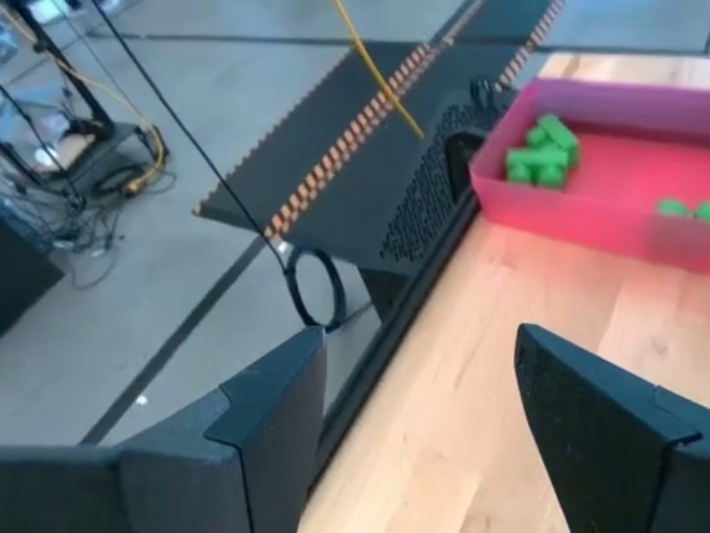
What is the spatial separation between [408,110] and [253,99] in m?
1.01

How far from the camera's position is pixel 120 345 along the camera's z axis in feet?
5.79

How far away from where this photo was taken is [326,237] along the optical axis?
71.02 inches

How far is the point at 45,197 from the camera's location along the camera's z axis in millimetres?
2545

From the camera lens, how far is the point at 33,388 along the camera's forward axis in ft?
5.72

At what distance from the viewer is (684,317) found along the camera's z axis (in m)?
0.38

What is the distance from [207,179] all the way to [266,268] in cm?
78.4

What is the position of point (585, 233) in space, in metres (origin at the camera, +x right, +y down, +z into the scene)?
(0.217, -0.031, 0.441)

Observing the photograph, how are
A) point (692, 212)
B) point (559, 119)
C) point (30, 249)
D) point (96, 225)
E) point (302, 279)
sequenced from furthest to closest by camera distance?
point (96, 225), point (30, 249), point (302, 279), point (559, 119), point (692, 212)

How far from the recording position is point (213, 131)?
2634 millimetres

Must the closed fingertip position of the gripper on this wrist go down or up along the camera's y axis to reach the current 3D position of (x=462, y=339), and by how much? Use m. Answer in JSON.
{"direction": "down", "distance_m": 0.046}

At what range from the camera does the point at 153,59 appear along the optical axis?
3584 mm

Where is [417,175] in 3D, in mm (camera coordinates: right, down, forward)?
(135, -193, 1016)

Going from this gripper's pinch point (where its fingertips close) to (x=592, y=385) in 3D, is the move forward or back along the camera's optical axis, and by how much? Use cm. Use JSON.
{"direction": "back", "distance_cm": 3.6}

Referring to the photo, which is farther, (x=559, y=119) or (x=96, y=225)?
(x=96, y=225)

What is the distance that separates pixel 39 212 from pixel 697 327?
2.84 m

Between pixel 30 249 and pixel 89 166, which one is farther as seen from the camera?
pixel 89 166

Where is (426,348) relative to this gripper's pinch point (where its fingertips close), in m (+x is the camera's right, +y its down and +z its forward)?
(0.050, 0.054, 0.323)

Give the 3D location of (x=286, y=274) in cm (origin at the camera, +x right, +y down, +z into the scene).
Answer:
(-19.1, 2.3, 135.4)

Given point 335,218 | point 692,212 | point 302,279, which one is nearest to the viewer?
point 692,212

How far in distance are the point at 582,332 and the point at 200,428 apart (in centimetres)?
40.0

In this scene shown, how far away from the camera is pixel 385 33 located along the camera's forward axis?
2836 mm

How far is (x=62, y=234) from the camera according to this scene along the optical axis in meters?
2.29

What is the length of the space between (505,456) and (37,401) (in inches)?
72.69

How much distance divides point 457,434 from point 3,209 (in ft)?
7.33

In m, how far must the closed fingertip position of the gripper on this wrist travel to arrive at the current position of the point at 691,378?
0.35
